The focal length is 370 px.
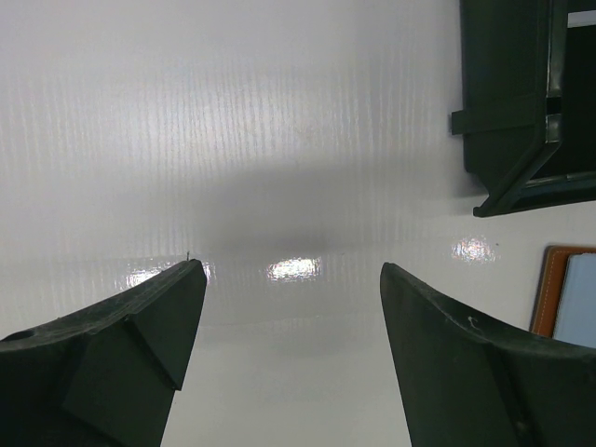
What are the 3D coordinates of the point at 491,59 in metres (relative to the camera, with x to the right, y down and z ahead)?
(0.099, -0.088, 0.188)

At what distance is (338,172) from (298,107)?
0.04 metres

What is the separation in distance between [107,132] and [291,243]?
0.404 ft

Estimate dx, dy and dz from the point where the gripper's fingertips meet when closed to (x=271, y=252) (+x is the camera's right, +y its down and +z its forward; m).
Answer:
(-0.015, 0.000, 0.079)

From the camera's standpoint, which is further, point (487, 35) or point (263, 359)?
point (263, 359)

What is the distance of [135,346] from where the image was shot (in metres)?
0.09

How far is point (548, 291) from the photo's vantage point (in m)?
0.26

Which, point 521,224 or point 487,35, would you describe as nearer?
point 487,35

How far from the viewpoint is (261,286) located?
232 mm

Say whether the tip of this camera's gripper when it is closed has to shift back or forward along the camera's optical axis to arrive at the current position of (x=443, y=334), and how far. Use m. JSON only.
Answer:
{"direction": "back", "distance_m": 0.069}

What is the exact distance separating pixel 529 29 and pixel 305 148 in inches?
4.78

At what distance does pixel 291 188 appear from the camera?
0.22 m

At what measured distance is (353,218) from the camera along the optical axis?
0.23m

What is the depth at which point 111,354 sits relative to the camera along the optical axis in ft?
0.26

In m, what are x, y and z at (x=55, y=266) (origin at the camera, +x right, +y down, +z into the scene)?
(-0.146, 0.023, 0.213)

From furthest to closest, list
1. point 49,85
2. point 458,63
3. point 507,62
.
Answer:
point 458,63 > point 49,85 > point 507,62

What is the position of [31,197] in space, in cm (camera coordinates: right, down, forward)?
(-15.4, -1.7, 20.4)

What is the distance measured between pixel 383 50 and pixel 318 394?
227 mm

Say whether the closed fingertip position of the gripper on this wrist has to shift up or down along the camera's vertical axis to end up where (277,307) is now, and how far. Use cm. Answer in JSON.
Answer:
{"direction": "down", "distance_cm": 3.6}

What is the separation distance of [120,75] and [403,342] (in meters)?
0.20

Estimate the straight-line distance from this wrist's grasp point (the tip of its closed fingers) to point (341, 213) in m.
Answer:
0.09

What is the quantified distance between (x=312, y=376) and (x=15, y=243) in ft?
0.66

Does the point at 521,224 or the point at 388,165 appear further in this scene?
the point at 521,224

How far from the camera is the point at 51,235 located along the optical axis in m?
0.21

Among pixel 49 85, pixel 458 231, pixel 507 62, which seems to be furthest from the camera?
pixel 458 231

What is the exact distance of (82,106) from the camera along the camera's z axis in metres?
0.20

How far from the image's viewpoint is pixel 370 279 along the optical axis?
0.791 ft
